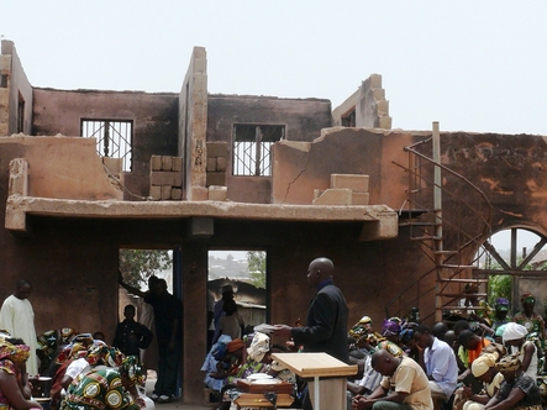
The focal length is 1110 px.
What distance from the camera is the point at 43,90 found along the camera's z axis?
23.2 m

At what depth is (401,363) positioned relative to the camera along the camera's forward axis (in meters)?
9.84

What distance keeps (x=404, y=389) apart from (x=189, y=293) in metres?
6.43

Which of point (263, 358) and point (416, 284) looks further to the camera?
point (416, 284)

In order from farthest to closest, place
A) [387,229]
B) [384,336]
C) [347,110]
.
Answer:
1. [347,110]
2. [387,229]
3. [384,336]

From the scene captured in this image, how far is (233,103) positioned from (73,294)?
9542 mm

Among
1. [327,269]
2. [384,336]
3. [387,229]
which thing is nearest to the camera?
[327,269]

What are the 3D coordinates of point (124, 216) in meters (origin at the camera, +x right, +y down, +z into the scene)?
(-1.95, 0.15, 14.43)

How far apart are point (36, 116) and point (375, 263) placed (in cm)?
967

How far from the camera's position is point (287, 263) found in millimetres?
16134

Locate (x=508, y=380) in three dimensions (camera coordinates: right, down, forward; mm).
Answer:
(2210, 1660, 10653)

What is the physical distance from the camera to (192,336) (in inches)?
618

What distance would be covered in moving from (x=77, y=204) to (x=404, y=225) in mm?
4972

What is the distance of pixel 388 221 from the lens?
48.9ft

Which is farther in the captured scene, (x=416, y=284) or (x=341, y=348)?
(x=416, y=284)

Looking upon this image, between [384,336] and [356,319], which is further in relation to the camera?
[356,319]

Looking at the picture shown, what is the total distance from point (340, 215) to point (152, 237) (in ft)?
9.23

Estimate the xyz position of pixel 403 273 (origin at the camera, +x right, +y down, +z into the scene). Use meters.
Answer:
(1.91, 1.01, 16.53)

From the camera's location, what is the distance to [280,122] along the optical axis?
24.2m

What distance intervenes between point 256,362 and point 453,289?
15.1 feet

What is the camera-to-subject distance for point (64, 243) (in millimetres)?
15638

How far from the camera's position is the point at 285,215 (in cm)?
1453

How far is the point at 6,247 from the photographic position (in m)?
15.6
